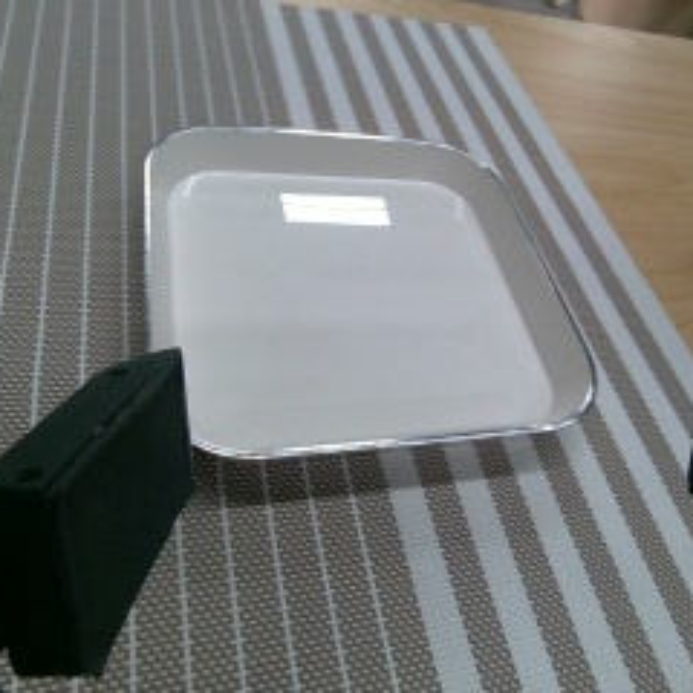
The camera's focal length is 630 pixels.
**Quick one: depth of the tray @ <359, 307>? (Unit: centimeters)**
approximately 23.8 cm

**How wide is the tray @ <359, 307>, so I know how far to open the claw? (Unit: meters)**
approximately 0.156 m

